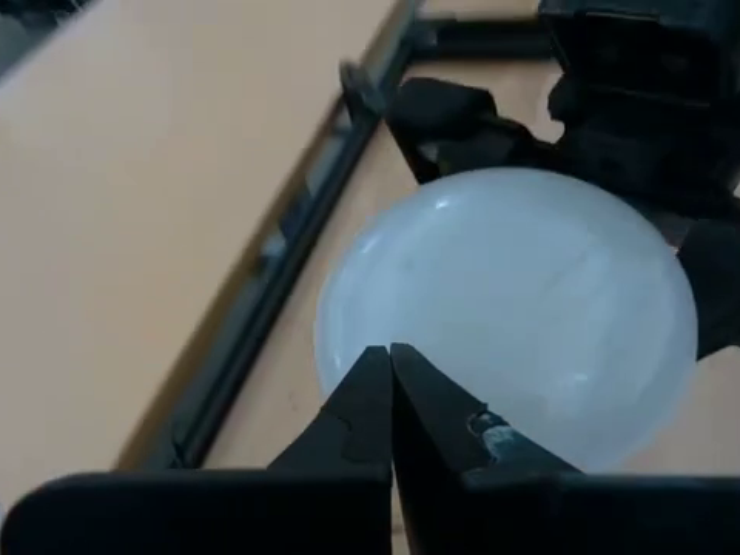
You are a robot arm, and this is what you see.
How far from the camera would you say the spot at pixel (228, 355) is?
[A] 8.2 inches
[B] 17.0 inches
B

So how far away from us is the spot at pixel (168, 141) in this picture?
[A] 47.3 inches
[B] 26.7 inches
B

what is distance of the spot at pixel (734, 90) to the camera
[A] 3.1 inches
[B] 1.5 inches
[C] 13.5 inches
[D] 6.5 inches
D

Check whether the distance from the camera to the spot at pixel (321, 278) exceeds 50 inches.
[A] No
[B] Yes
A

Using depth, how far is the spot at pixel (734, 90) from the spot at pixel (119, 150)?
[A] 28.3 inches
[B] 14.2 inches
A

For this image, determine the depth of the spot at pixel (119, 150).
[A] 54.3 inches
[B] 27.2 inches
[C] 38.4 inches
B

